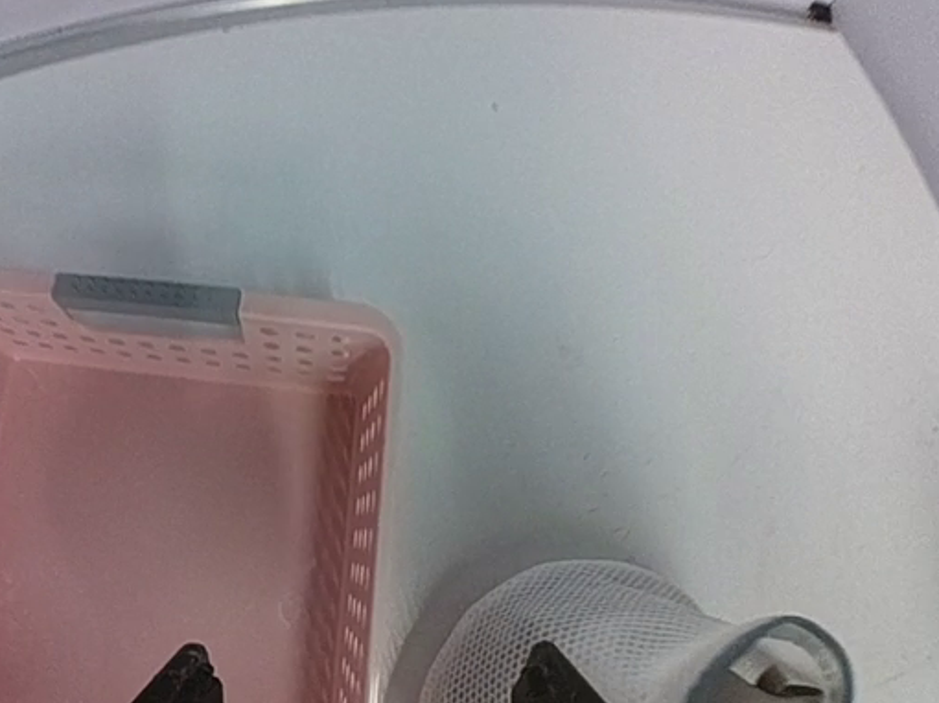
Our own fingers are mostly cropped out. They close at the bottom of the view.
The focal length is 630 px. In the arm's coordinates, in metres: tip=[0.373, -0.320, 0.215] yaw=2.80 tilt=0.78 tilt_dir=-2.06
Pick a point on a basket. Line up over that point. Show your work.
Basket: at (137, 470)
Spot straight below the gripper: (310, 600)
Gap right in the picture ≈ -0.088 m
Gap up in the picture ≈ 0.059 m
Picture right, in the arm's axes = (cos(yaw), sin(yaw)) = (cos(2.80), sin(2.80)) = (-0.942, 0.335)
Picture up, in the arm's axes = (-sin(yaw), cos(yaw)) = (-0.335, -0.942)
Move = gap right * picture right + gap up * picture up = -0.088 * (-0.942, 0.335) + 0.059 * (-0.335, -0.942) = (0.063, -0.085) m
Goal = tip + move = (0.373, -0.320) + (0.063, -0.085) = (0.436, -0.405) m
Length of the move = sqrt(0.063^2 + (-0.085)^2) = 0.106 m
Lined up before moving (within 0.02 m)? 0.106 >= 0.02, so no
